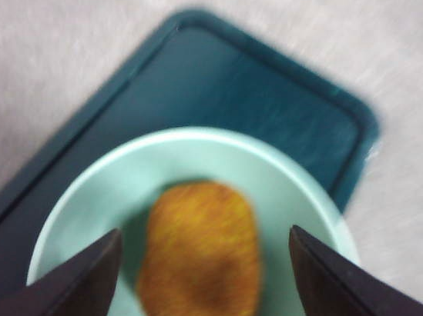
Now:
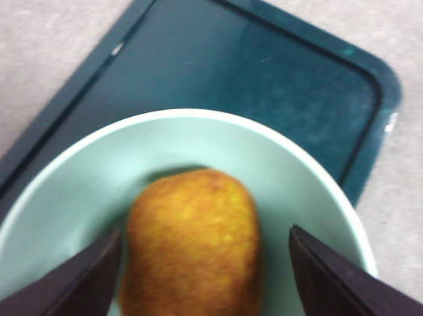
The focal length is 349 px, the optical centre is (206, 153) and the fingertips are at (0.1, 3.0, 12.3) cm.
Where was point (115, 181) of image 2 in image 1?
[135, 187]
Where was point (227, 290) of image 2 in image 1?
[231, 282]
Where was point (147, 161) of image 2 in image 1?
[162, 172]
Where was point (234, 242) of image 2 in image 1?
[238, 243]
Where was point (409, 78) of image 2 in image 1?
[385, 118]
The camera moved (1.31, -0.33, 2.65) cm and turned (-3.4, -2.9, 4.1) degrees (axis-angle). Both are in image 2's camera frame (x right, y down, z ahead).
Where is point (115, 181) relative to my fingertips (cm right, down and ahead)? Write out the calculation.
In image 1: (135, 187)
Lens distortion: small
With the camera's turn undone = (135, 187) rotated by (3.4, 2.9, -4.1) degrees = (155, 170)
Disparity in x = 155 - 115 = 40 px
Pixels from centre = 155 - 206 = -51 px
Depth = (focal length * move right - pixels from centre * move ahead) / disparity = (349 * 1.31 - (-51) * 2.65) / 40 = (457.19 - (-135.15)) / 40 = 592.34 / 40 = 14.8 cm
Right of the camera = (x - centre x) * depth / focal length = (115 - 206) * 14.8 / 349 = -3.9 cm
Down from the camera = (y - centre y) * depth / focal length = (181 - 153) * 14.8 / 349 = 1.2 cm
From the fingertips = (right, down, depth) - fingertips = (-3.9, 1.2, 14.8) - (0.1, 3.0, 12.3) = (-4.0, -1.8, 2.5) cm
Between the fingers? no
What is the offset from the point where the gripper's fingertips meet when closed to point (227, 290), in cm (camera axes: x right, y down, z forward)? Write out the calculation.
In image 1: (231, 282)
Lens distortion: small
With the camera's turn undone = (231, 282) rotated by (3.4, 2.9, -4.1) degrees = (256, 257)
Disparity in y = 257 - 290 = -33 px
Pixels from centre = 257 - 153 = 104 px
Depth = (focal length * move down - pixels from centre * move ahead) / disparity = (349 * (-0.33) - 104 * 2.65) / (-33) = (-115.17 - 275.6) / (-33) = -390.77 / (-33) = 11.8 cm
Right of the camera = (x - centre x) * depth / focal length = (227 - 206) * 11.8 / 349 = 0.7 cm
Down from the camera = (y - centre y) * depth / focal length = (290 - 153) * 11.8 / 349 = 4.6 cm
From the fingertips = (right, down, depth) - fingertips = (0.7, 4.6, 11.8) - (0.1, 3.0, 12.3) = (0.6, 1.6, -0.5) cm
Between the fingers? maybe
